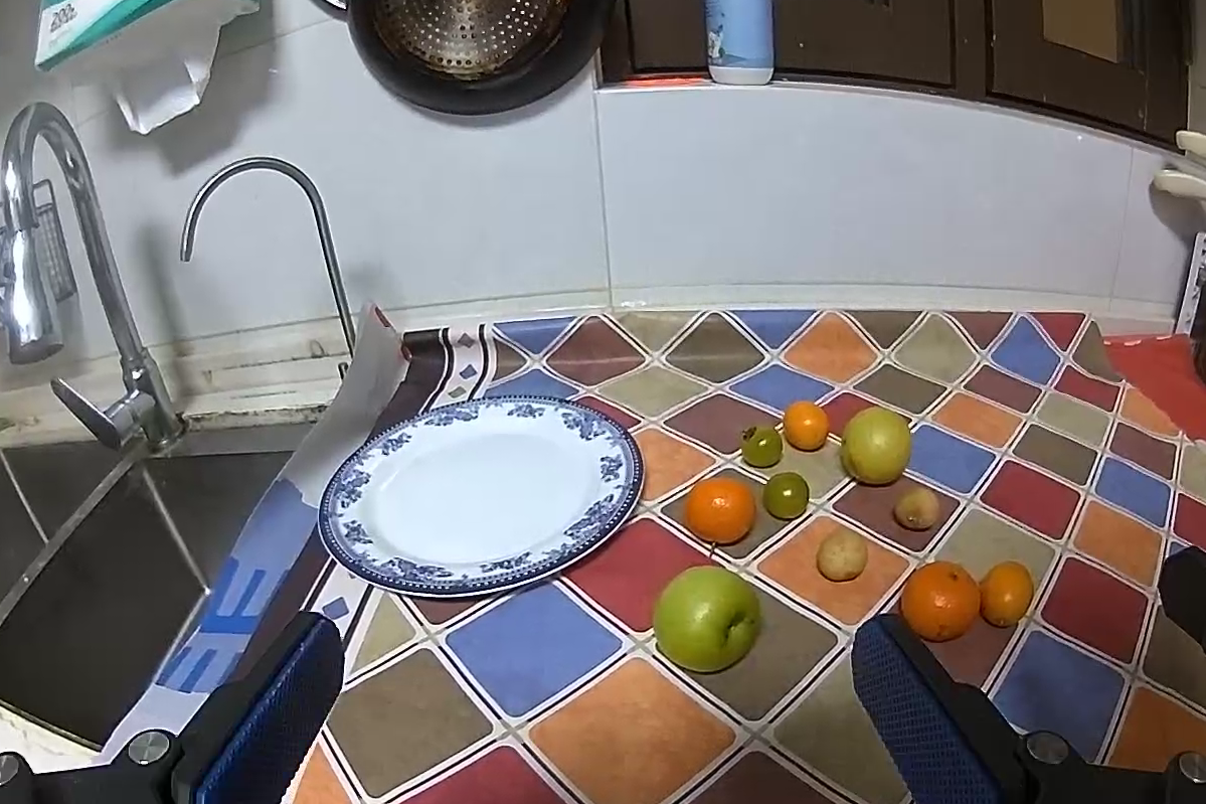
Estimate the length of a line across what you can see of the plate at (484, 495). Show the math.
True span ~ 21.6 cm
Opposite edges: (320, 532), (641, 462)
Span in the image = sqrt((641 - 320)**2 + (532 - 462)**2) = 329 px
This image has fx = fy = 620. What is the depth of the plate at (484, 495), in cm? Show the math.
Depth = focal length * true span / span in the image = 620 * 21.6 / 329 = 40.7 cm
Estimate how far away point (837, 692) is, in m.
0.257
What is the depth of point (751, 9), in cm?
42.2
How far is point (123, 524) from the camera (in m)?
0.448
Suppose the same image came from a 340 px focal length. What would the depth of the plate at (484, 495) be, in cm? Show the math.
Depth = focal length * true span / span in the image = 340 * 21.6 / 329 = 22.3 cm
